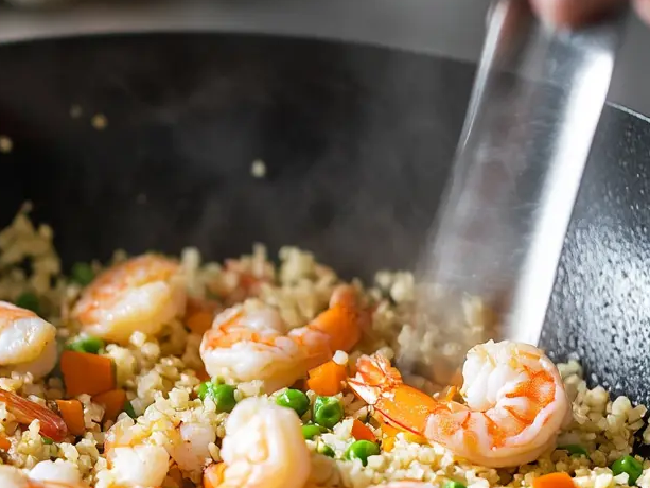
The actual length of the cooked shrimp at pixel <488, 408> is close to 5.1 cm.
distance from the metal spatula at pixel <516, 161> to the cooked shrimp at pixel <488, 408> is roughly 5.9 cm
